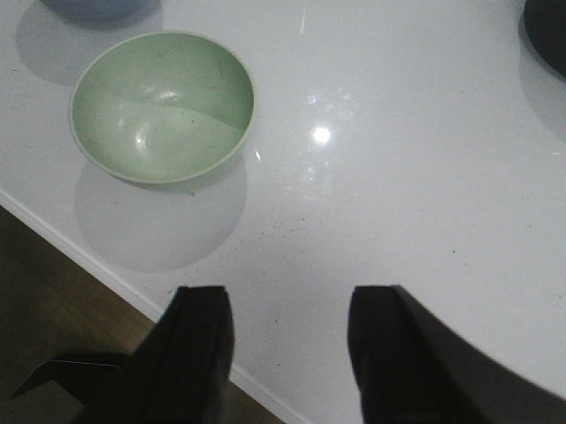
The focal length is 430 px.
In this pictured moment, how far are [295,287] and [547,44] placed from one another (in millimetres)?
330

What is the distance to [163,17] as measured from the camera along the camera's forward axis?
42.2 cm

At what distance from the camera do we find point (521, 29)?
43.4 cm

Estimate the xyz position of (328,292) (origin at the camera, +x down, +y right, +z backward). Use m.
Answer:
(0.068, 0.036, -0.323)

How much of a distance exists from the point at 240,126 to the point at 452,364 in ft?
0.97

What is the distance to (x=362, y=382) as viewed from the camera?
95 mm

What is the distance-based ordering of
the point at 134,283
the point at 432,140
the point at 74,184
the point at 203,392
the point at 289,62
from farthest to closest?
the point at 289,62
the point at 432,140
the point at 74,184
the point at 134,283
the point at 203,392

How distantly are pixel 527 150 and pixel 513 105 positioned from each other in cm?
4.7

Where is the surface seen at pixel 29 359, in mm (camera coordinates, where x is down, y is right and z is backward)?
(348, -554, -971)

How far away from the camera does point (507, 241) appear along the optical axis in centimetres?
34.4

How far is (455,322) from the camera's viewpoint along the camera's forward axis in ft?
1.04

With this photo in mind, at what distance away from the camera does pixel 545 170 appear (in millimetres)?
370

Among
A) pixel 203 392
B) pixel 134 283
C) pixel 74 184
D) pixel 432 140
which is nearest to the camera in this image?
pixel 203 392

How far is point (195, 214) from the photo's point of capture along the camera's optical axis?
344 mm

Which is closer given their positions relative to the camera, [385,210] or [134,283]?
[134,283]

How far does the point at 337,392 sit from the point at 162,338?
238mm

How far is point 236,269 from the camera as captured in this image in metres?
0.33

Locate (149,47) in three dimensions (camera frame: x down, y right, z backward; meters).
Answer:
(-0.119, -0.101, -0.339)

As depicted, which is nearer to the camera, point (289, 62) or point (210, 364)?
point (210, 364)

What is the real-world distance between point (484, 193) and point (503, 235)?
0.04 m

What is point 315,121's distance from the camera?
382 mm

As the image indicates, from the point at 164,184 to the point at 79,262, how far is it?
9.9 cm

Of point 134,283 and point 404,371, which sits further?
point 134,283
